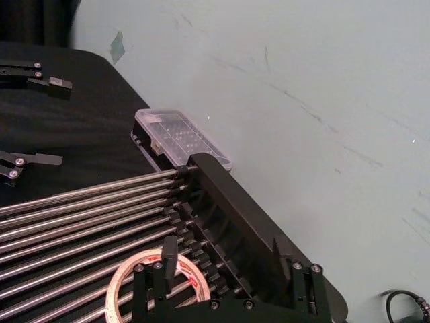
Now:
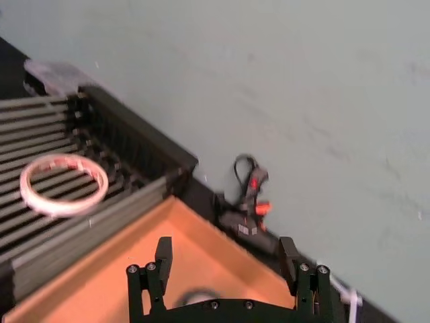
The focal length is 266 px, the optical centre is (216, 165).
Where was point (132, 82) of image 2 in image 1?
[248, 146]
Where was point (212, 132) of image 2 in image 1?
[356, 241]
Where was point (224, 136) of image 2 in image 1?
[376, 252]
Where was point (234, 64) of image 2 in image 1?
[421, 159]
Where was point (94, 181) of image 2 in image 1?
[192, 289]
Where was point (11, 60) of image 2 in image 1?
[124, 101]
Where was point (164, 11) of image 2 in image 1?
[313, 69]
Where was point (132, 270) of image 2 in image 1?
on the gripper
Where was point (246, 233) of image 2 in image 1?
out of view
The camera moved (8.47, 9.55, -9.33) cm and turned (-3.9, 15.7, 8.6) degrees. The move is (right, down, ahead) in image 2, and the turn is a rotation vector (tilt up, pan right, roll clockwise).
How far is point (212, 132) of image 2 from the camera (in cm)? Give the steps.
In image 1: (356, 241)
Lens distortion: small
Without the rotation = (356, 241) rotated by (3.9, -15.7, -8.6) degrees = (279, 201)
Disparity in y = 201 - 132 = 69 px
Pixels from centre = 201 - 165 = 36 px
Depth = (focal length * move down - pixels from centre * move ahead) / disparity = (266 * 9.55 - 36 * (-9.33)) / 69 = (2540.3 - (-335.88)) / 69 = 2876.18 / 69 = 41.7 cm
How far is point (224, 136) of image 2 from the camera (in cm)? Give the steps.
In image 1: (376, 252)
Lens distortion: small
Without the rotation = (376, 252) rotated by (3.9, -15.7, -8.6) degrees = (296, 207)
Disparity in x = 296 - 224 = 72 px
Pixels from centre = 296 - 216 = 80 px
Depth = (focal length * move right - pixels from centre * move ahead) / disparity = (266 * 8.47 - 80 * (-9.33)) / 72 = (2253.02 - (-746.4)) / 72 = 2999.42 / 72 = 41.7 cm
